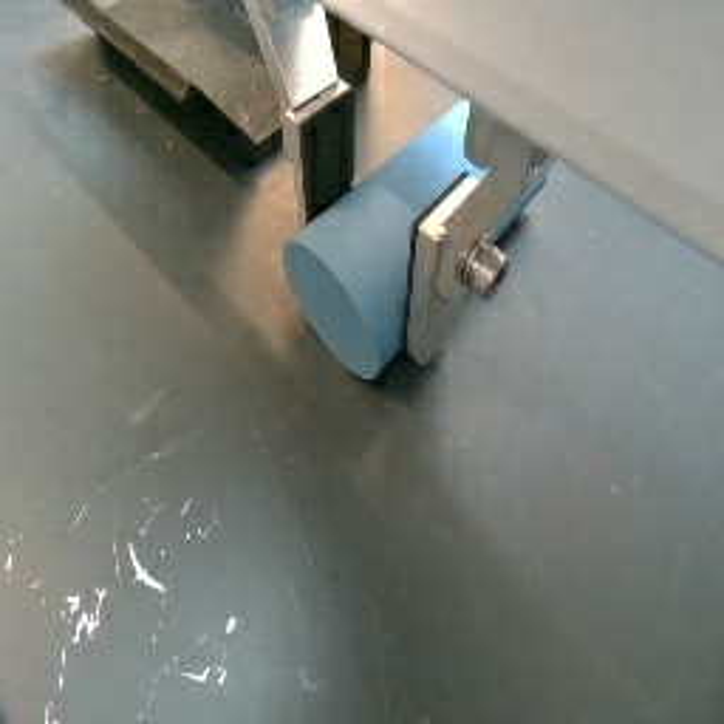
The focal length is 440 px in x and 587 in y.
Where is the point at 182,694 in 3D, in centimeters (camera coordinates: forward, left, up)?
(10.2, 4.0, -5.8)

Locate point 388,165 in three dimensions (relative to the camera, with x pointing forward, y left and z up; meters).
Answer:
(0.157, -0.012, 0.053)

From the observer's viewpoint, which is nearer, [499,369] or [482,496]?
[482,496]

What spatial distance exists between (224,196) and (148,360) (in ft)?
0.21

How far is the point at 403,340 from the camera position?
0.14 metres

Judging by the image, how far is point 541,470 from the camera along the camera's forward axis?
133 millimetres

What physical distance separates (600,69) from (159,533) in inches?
4.82

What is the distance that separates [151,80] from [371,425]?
17.2 cm

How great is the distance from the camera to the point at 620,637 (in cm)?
11.4

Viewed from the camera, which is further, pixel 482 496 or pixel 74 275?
pixel 74 275

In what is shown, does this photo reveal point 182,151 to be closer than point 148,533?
No

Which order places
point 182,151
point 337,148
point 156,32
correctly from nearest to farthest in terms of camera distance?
point 337,148
point 182,151
point 156,32

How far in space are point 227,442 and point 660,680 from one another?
12.4cm

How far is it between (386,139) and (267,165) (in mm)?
55

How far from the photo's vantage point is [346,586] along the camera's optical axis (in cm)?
11.5

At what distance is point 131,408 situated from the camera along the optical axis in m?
0.13

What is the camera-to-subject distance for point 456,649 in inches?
4.34

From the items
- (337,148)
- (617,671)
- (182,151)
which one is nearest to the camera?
(617,671)

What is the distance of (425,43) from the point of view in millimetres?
79

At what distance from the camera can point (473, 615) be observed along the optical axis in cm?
11.4

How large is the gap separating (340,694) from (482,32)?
0.353ft

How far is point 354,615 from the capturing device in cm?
11.2

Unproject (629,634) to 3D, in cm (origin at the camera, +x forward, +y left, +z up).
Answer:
(11.4, -7.2, -5.4)
